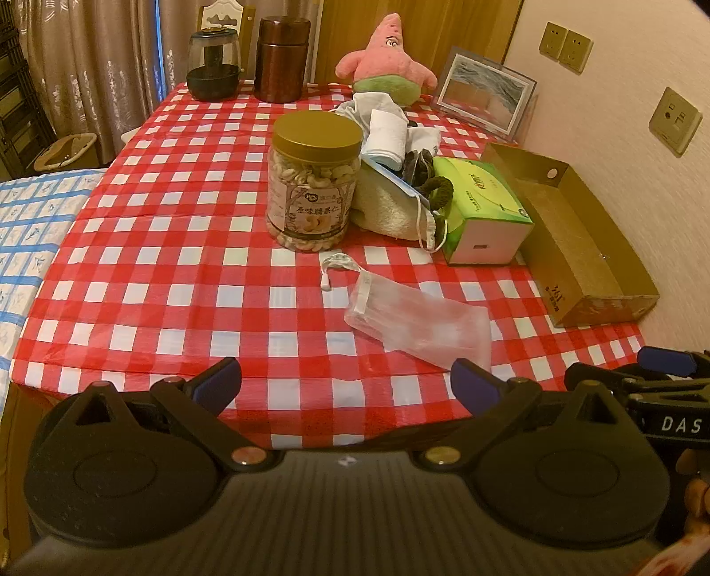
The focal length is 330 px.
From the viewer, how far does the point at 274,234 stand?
1.248 feet

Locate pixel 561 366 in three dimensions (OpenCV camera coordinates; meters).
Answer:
(0.248, 0.099, 0.317)

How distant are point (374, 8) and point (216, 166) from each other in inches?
22.05

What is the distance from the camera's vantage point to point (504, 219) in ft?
1.109

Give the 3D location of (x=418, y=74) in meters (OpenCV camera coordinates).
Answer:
(0.160, -0.466, 0.629)

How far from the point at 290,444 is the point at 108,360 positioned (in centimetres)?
19.6

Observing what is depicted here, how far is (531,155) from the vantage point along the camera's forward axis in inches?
20.66

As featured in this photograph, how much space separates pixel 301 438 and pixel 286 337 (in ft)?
0.322

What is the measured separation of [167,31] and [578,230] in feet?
6.028

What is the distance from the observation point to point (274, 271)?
0.358 metres

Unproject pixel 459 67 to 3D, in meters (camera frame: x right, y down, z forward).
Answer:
(0.264, -0.507, 0.633)

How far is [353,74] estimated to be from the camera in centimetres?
63.0

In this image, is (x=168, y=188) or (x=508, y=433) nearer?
(x=508, y=433)

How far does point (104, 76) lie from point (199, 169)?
64.22 inches

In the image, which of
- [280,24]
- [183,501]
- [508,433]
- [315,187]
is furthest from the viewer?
[280,24]

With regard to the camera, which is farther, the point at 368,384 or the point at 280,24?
the point at 280,24

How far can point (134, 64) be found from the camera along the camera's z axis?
3.898ft

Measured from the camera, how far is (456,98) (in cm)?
67.4

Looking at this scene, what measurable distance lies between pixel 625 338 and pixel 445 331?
313 mm

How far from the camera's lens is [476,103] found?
2.166 feet

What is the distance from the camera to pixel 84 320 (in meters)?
0.273

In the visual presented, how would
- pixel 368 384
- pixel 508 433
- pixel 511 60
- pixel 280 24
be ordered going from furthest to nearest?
pixel 511 60
pixel 280 24
pixel 368 384
pixel 508 433

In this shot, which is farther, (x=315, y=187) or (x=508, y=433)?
(x=315, y=187)
